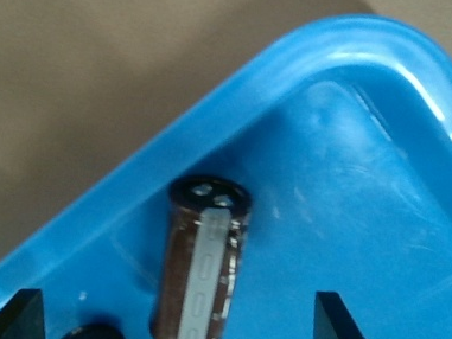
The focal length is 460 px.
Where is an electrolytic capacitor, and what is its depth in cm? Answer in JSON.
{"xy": [210, 205], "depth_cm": 15.2}
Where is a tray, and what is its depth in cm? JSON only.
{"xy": [395, 203], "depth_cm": 17.6}
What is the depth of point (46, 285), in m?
0.190
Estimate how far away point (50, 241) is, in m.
0.149
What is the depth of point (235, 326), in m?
0.199
